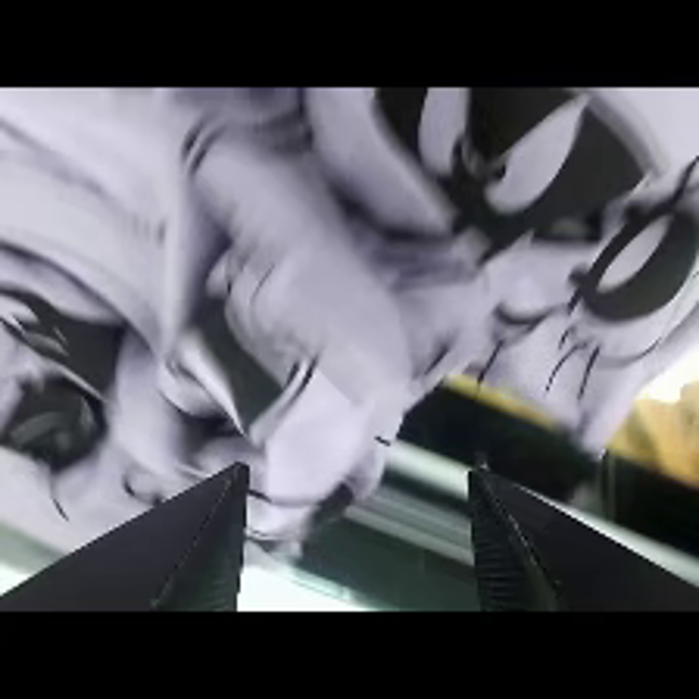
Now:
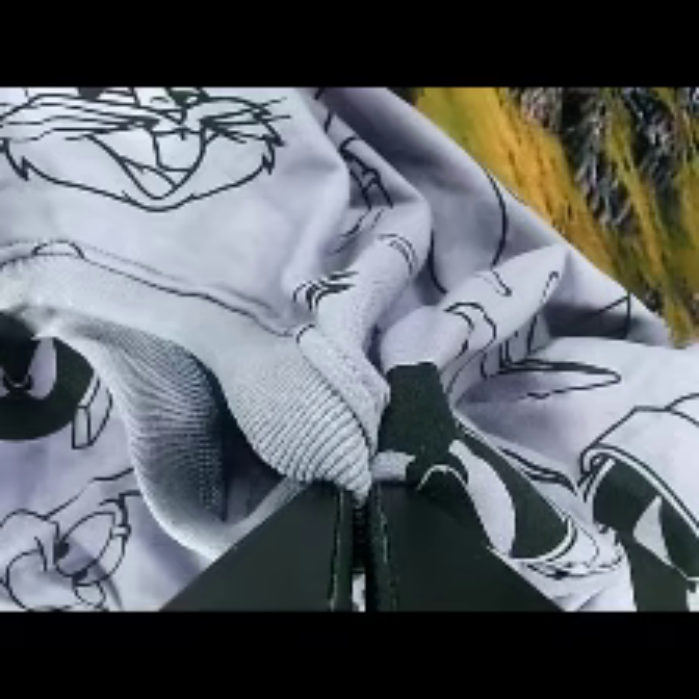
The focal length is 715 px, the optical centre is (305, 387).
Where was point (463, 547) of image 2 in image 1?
on the gripper
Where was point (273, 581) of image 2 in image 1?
on the gripper
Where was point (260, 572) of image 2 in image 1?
on the gripper
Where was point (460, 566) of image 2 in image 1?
on the gripper
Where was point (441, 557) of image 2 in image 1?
on the gripper
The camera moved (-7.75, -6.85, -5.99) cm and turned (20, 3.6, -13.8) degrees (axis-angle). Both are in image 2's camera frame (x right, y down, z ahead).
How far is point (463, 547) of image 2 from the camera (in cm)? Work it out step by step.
In image 1: it moves with the camera, so can't triangulate
Depth ~ 12.1 cm
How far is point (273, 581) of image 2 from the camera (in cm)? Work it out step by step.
In image 1: it moves with the camera, so can't triangulate
Depth ~ 11.0 cm
